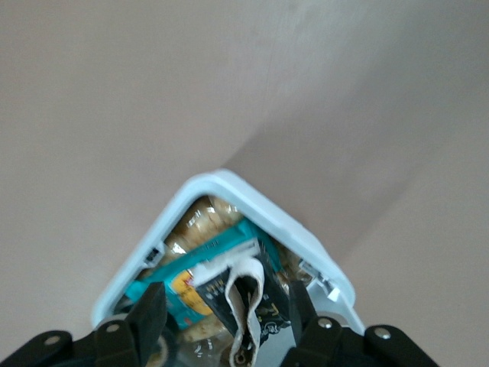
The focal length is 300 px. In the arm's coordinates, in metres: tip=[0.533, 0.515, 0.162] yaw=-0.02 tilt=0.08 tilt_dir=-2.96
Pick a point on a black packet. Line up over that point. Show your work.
Black packet: pixel (215, 293)
Spot straight below the gripper: (233, 269)
Error right in the image ≈ -0.013 m
Error up in the image ≈ -0.016 m
Image right, in the arm's axes = (cos(yaw), sin(yaw)) = (cos(-0.02), sin(-0.02)) = (1.000, -0.020)
Image up, in the arm's axes = (-sin(yaw), cos(yaw)) = (0.020, 1.000)
Move = error right × image right + error up × image up = -0.013 × (1.000, -0.020) + (-0.016) × (0.020, 1.000) = (-0.013, -0.016) m
Goal = tip + move = (0.533, 0.515) + (-0.013, -0.016) = (0.520, 0.499) m
Distance to move = √((-0.013)² + (-0.016)²) = 0.021 m
Lined up already (within 0.02 m)? 0.021 ≥ 0.02, so no
